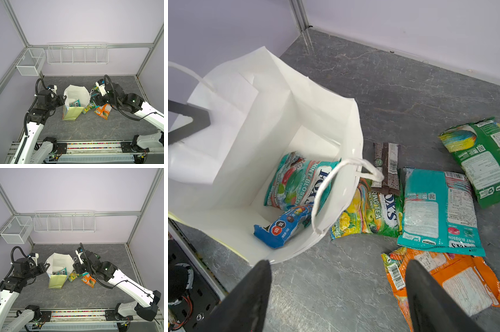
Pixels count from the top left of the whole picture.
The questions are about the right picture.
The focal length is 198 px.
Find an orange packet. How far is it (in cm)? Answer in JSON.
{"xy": [449, 281], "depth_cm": 31.4}
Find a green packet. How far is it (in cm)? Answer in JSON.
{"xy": [491, 159], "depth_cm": 37.9}
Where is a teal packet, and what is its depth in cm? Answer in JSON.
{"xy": [440, 208], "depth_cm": 35.5}
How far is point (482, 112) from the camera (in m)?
0.46
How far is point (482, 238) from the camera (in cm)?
35.8
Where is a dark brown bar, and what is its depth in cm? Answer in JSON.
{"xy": [386, 166], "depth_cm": 41.9}
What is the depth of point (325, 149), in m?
0.44
